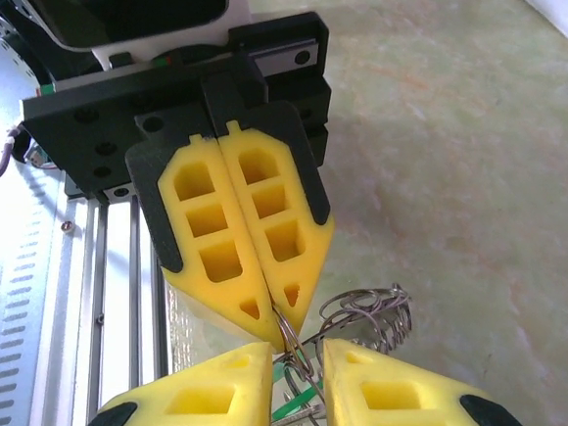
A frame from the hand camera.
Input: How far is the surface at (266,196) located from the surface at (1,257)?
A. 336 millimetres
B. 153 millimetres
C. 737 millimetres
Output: A
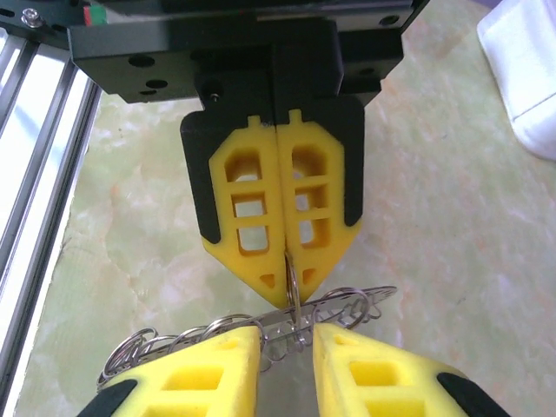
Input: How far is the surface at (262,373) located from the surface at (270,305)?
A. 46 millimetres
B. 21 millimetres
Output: A
